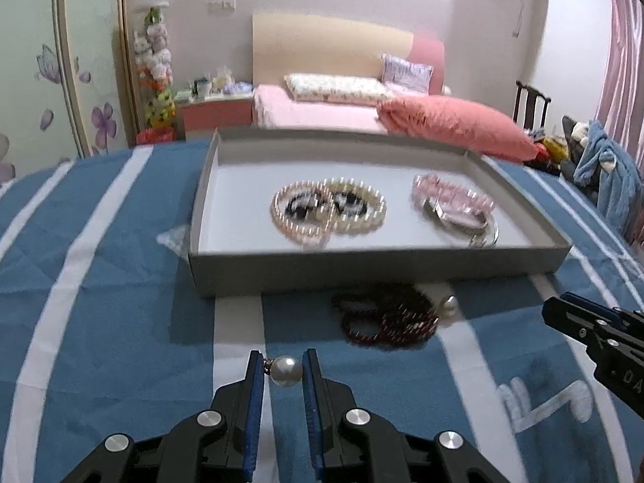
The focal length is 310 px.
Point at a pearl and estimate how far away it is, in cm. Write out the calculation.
Pixel: (285, 369)
Edges: (286, 355), (286, 387)
Size in the image = 387 - 355 = 32 px
True size: about 1.3 cm
Depth = focal length * true size / size in the image = 310 * 1.3 / 32 = 12.6 cm
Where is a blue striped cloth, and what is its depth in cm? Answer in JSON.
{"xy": [63, 282], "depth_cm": 18.2}
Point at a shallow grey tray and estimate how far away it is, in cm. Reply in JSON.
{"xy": [238, 253], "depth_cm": 15.4}
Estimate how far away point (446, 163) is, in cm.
32.6
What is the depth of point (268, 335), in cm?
16.2
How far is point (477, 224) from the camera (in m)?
0.24
